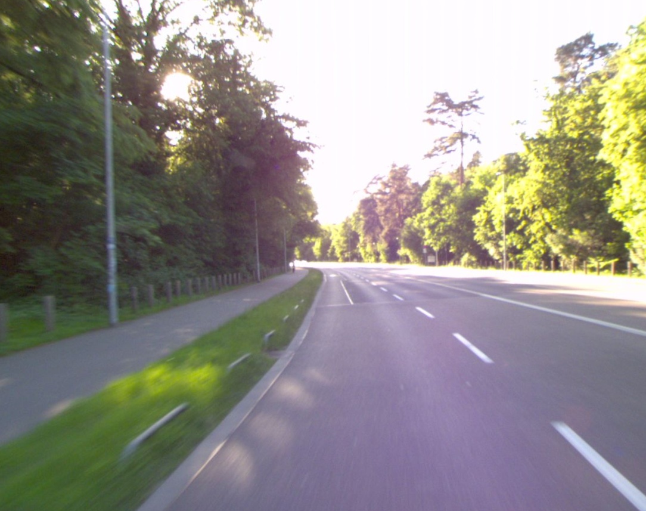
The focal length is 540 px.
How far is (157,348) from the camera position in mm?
11289

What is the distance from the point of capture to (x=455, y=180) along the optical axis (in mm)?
66339

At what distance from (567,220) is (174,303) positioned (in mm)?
27960

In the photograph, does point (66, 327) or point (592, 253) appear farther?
point (592, 253)

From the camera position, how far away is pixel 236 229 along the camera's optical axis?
38.8 m

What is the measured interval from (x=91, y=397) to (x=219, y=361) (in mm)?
1703

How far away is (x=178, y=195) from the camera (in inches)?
1248

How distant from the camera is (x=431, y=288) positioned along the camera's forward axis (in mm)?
26375

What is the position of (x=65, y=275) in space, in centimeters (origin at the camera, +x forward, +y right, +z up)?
(1719, -740, -61)

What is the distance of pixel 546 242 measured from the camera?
44152 mm

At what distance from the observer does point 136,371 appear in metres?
9.04

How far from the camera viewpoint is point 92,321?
15818 mm

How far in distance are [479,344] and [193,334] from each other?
6.83 m

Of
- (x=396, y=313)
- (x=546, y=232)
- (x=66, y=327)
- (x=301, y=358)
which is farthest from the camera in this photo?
(x=546, y=232)

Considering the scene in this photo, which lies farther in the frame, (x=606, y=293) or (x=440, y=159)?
(x=440, y=159)

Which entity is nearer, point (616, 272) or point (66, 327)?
point (66, 327)

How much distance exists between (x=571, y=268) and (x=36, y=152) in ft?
106

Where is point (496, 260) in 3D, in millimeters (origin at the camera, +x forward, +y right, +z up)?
(59127, 19929, -517)

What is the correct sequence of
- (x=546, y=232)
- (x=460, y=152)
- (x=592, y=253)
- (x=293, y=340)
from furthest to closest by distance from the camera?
1. (x=460, y=152)
2. (x=546, y=232)
3. (x=592, y=253)
4. (x=293, y=340)

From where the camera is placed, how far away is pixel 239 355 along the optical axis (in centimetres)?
902

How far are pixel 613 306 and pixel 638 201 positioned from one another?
465 inches

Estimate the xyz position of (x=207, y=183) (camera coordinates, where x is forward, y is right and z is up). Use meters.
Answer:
(34.79, -6.77, 4.39)

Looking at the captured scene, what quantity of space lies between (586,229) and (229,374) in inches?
1379
